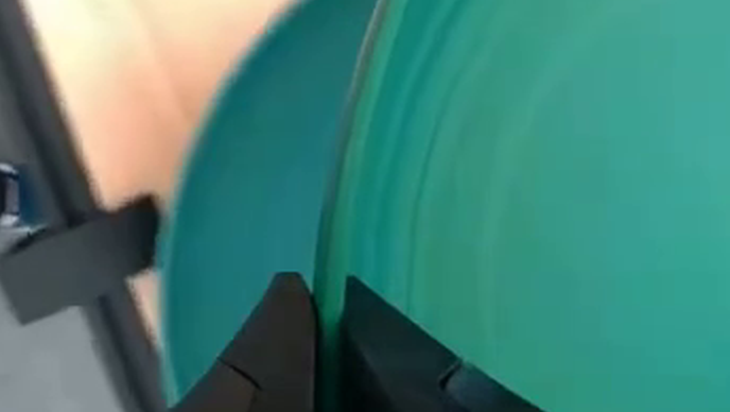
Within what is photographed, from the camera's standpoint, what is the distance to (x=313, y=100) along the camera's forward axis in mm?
221

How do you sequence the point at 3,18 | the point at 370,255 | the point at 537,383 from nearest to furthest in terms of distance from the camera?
1. the point at 370,255
2. the point at 537,383
3. the point at 3,18

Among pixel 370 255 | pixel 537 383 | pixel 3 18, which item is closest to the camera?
pixel 370 255

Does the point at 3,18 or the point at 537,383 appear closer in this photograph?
the point at 537,383

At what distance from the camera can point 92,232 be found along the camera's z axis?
219mm

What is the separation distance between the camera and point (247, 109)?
0.208 metres

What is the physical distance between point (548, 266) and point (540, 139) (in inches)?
0.95

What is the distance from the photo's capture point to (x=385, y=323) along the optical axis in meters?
0.088

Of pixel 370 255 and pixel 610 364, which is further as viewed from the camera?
pixel 610 364

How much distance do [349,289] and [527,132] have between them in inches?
2.02

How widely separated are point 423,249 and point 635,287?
5.0 cm

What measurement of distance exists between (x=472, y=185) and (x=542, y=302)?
0.091ft

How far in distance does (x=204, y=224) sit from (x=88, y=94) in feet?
0.200

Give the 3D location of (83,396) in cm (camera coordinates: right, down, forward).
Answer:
(-41.1, 27.9, 96.7)

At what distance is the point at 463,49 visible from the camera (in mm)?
119

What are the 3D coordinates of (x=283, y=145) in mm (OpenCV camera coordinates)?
(-27, -19, 219)

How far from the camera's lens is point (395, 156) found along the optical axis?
0.114 meters

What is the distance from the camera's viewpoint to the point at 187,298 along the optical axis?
21.0 cm

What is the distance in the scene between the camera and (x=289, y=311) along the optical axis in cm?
9.0

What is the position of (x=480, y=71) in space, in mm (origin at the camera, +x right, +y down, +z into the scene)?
(20, -23, 123)

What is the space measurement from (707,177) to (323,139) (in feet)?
0.376

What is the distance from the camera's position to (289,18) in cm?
20.4
